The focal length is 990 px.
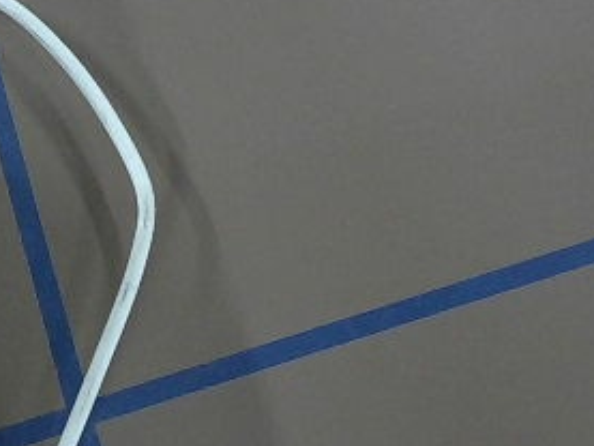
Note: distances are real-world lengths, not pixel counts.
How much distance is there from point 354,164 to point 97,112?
0.117m

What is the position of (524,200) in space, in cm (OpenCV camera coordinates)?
(10.1, -1.0, 45.2)

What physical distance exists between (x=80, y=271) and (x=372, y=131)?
0.471ft

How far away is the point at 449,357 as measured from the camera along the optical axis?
1.452 feet

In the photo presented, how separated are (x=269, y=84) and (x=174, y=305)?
0.353 feet

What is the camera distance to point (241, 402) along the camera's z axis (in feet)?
1.423

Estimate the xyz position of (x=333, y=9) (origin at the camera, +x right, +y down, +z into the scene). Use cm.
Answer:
(1.7, -9.9, 45.5)

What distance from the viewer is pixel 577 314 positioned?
17.67 inches

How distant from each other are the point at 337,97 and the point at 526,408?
0.517 feet

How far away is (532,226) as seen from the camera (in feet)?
1.481

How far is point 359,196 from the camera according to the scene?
0.447m

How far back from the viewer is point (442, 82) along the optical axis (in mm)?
455

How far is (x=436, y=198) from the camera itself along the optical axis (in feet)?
1.475

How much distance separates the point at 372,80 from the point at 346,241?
75 millimetres

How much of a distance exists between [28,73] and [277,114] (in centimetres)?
11.4

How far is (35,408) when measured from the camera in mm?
427

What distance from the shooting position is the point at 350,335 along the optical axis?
440mm

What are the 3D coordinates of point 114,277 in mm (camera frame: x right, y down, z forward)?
(-80, 24, 435)
